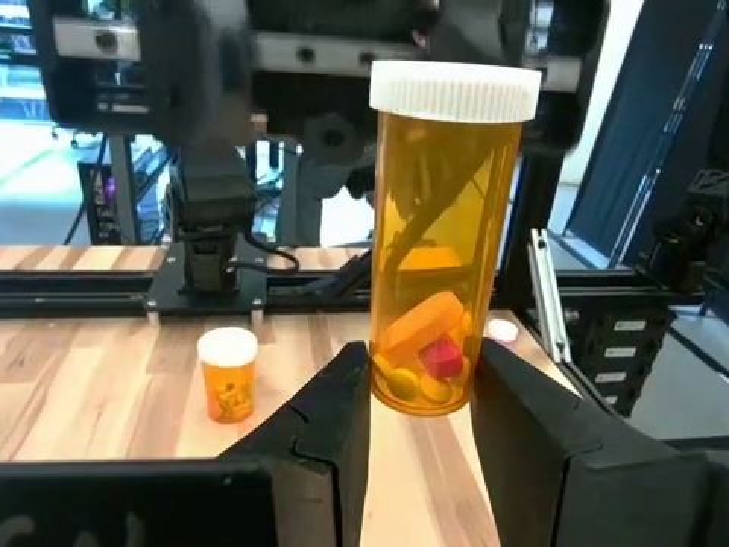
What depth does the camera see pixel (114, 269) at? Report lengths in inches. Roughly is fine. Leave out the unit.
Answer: 23
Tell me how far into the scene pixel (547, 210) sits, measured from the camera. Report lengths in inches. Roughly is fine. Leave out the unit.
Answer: 22
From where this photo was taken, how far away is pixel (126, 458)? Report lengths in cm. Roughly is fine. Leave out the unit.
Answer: 36
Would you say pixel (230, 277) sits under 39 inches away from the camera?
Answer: Yes
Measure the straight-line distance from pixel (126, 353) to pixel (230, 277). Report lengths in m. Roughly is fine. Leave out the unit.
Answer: 0.13
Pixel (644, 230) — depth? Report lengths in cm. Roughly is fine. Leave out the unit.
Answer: 273
